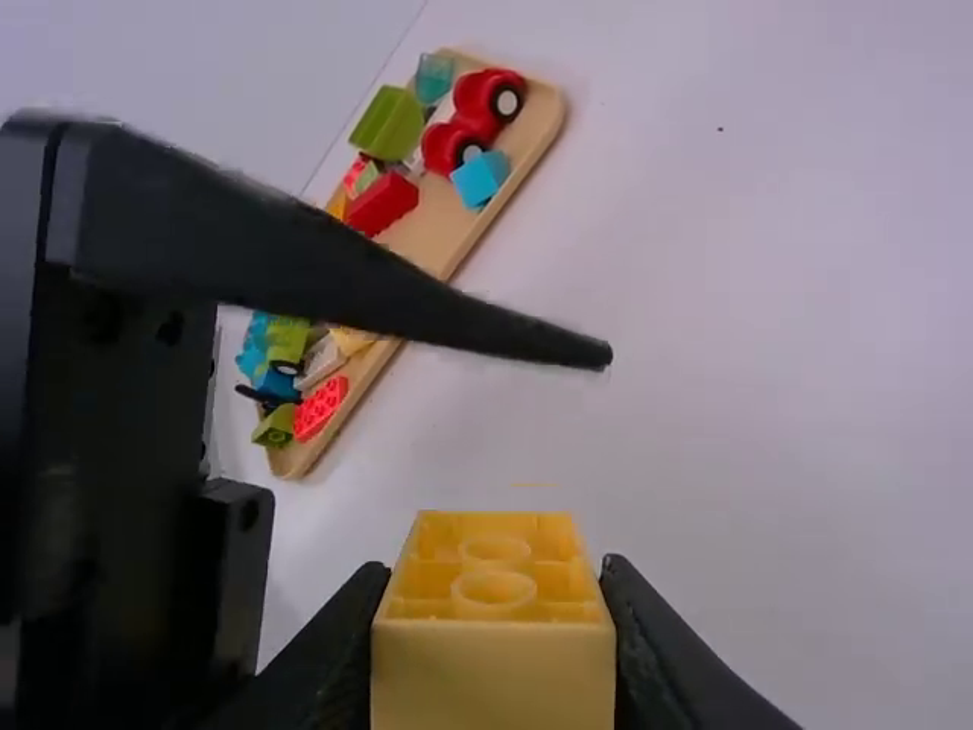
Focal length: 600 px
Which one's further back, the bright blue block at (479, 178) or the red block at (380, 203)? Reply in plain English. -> That's the red block.
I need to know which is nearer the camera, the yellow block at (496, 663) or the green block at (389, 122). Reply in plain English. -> It's the yellow block.
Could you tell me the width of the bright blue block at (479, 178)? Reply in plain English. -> Approximately 4.3 cm.
